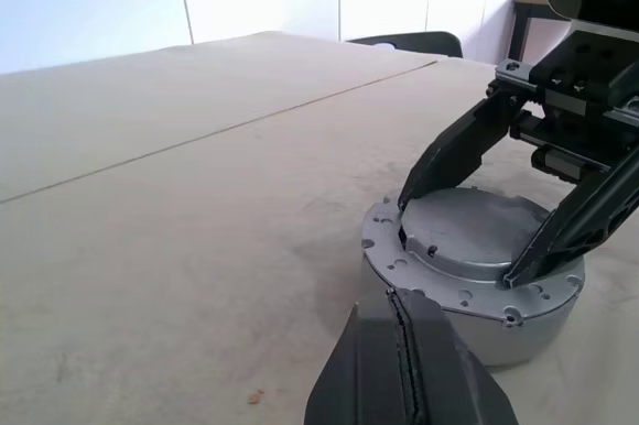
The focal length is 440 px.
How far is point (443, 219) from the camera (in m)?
0.183
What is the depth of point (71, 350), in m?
0.169
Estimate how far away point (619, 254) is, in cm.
23.4
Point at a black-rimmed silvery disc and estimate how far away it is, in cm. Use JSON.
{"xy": [446, 250], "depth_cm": 16.4}
